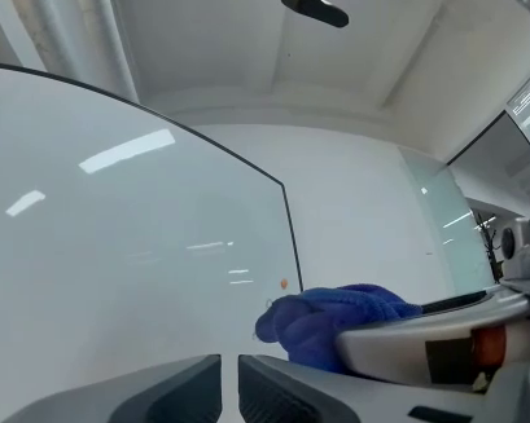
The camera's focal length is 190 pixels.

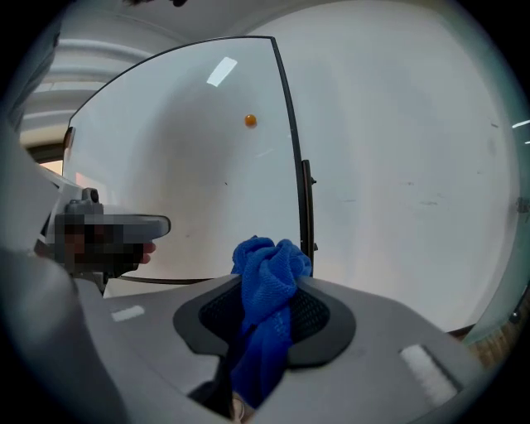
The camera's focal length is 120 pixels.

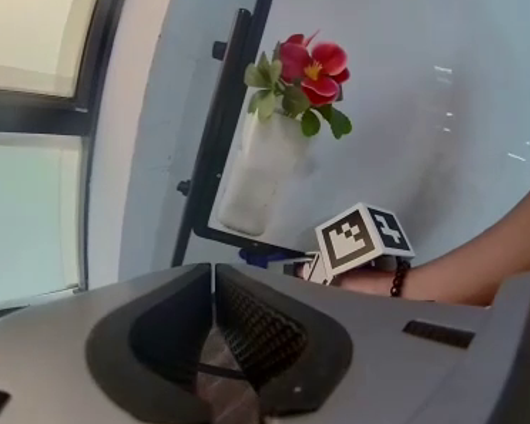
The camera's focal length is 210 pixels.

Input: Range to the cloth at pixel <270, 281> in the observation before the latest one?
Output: 3.1 inches
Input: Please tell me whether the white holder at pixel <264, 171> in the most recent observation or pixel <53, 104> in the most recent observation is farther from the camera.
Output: pixel <53, 104> in the most recent observation
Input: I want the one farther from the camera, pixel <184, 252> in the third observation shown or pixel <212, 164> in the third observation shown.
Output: pixel <184, 252> in the third observation shown
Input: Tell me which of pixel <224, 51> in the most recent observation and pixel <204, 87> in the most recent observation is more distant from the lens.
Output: pixel <204, 87> in the most recent observation
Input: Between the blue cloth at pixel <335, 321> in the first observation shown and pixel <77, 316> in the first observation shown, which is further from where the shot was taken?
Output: pixel <77, 316> in the first observation shown
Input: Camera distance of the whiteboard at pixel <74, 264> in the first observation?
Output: 8.6 inches
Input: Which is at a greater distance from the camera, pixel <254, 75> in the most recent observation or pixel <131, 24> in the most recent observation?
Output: pixel <131, 24> in the most recent observation
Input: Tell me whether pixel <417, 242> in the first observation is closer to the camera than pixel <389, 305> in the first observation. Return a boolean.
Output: false
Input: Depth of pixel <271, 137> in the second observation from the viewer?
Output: 12.4 inches
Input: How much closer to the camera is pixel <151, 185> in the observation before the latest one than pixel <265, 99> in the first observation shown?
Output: 68.0 inches
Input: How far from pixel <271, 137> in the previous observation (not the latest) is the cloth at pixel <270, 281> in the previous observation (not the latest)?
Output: 13.6 inches
